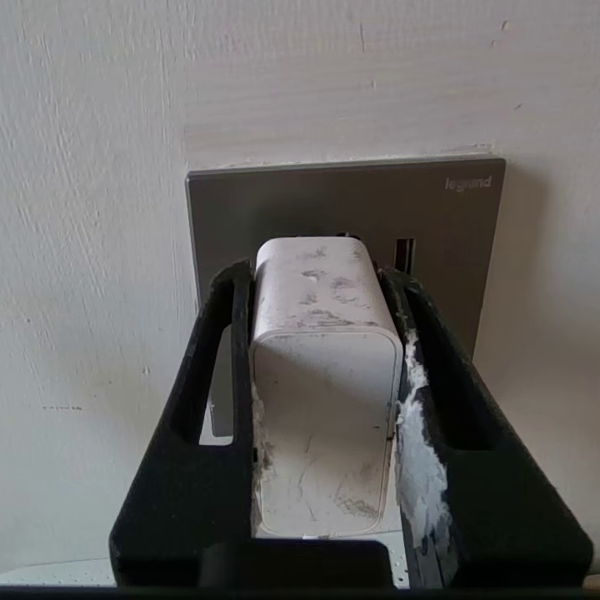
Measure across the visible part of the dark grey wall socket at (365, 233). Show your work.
Actual span ≈ 8.7 cm
Edge pixels: (189, 203), (489, 255)
Span in the image = √((489 − 189)² + (255 − 203)²) = 304 px
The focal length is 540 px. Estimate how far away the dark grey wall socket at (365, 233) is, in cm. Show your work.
Distance = focal length × actual span / span in the image = 540 × 8.7 / 304 = 15.5 cm
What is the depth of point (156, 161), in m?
0.144
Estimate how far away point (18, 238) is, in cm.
15.1
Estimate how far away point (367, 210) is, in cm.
14.7
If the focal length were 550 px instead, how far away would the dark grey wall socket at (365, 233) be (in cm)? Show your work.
Distance = focal length × actual span / span in the image = 550 × 8.7 / 304 = 15.7 cm
